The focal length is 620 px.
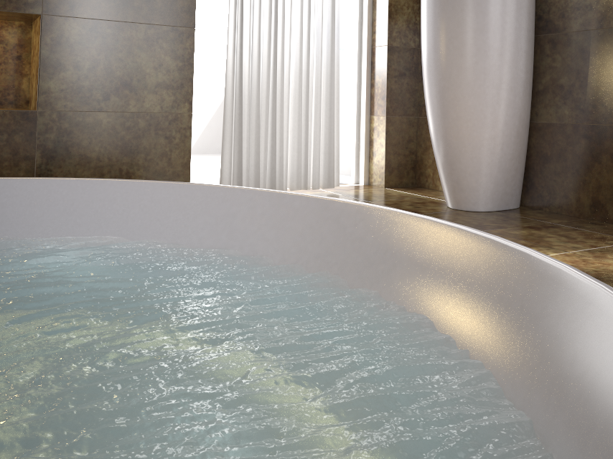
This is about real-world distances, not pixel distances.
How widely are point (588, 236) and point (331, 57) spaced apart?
52.8 inches

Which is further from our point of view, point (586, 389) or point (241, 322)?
point (241, 322)

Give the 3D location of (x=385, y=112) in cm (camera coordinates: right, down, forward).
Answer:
(39, -58, 305)

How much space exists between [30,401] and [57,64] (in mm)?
1854

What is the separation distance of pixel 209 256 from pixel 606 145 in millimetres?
1619

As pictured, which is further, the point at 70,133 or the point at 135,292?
the point at 70,133

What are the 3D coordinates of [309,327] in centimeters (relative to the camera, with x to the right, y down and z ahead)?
(0, 13, 94)

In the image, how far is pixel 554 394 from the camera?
0.67 meters

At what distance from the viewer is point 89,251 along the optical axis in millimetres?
1324

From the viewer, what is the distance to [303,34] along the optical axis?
272 cm

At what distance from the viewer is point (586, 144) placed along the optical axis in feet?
7.56

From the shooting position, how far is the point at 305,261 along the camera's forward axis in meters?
1.26

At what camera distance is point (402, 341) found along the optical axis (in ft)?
2.96

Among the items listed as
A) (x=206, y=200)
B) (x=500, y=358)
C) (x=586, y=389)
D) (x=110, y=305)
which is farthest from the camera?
(x=206, y=200)

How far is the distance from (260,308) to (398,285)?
23cm

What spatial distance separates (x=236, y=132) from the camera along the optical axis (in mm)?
2597

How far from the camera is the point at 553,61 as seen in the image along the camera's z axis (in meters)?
2.37

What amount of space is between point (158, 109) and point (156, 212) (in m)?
1.14

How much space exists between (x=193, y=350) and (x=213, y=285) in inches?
10.7

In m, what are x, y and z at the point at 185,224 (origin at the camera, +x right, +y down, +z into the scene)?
(-0.27, -0.01, 1.44)

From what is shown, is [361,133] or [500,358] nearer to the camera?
[500,358]

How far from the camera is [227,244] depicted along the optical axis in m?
1.38

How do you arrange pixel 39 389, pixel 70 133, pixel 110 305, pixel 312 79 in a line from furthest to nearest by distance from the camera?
pixel 312 79
pixel 70 133
pixel 110 305
pixel 39 389
